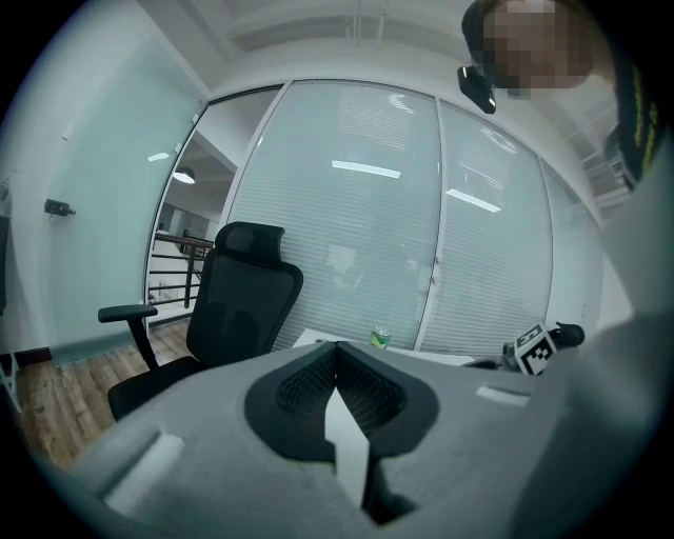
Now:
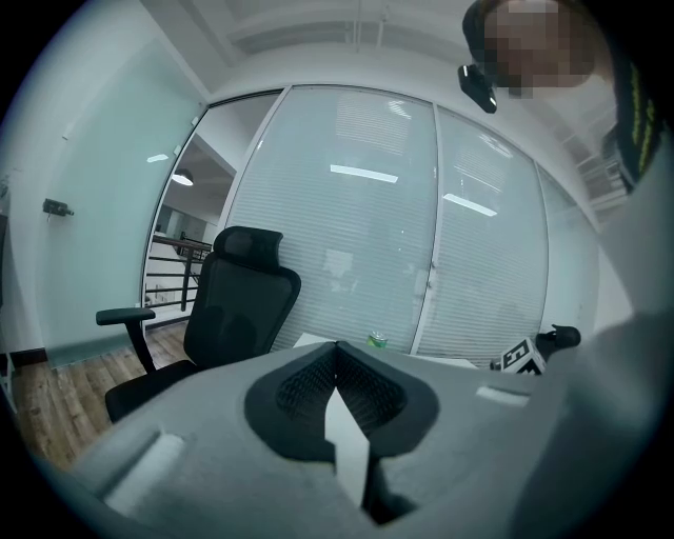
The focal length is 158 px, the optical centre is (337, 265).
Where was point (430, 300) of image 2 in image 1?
[433, 296]
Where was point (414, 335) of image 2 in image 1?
[418, 330]
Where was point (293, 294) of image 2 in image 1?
[295, 289]
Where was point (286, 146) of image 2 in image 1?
[288, 142]
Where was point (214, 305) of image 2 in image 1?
[216, 301]
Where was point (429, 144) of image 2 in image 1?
[432, 139]
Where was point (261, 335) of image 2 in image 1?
[264, 331]
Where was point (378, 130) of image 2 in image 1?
[380, 124]
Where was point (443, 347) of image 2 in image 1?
[447, 344]
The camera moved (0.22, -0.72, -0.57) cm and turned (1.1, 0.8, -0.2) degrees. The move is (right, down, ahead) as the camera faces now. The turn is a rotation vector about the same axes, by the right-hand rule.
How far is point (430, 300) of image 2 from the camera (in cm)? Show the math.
Same point in image 1: (433, 296)
Lens distortion: too large to triangulate
Depth ≈ 67.2 cm
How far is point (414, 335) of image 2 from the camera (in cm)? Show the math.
Same point in image 1: (418, 330)
Lens distortion: too large to triangulate
Depth ≈ 67.0 cm
